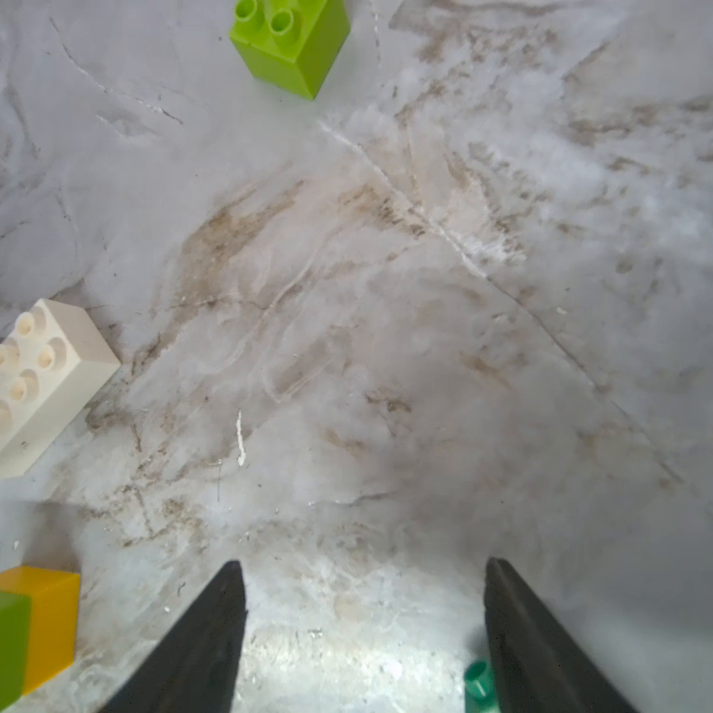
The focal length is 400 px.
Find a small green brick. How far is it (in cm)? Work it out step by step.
Position in the image: (289, 35)
Edge pixels: (237, 49), (339, 49)
Size in the image = 339 - 237 = 102 px
True size ≈ 3.8 cm
Distance from the camera = focal length * true size / size in the image = 400 * 3.8 / 102 = 14.9 cm
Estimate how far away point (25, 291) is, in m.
0.181
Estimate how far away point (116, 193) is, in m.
0.176
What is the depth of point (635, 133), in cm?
13.1
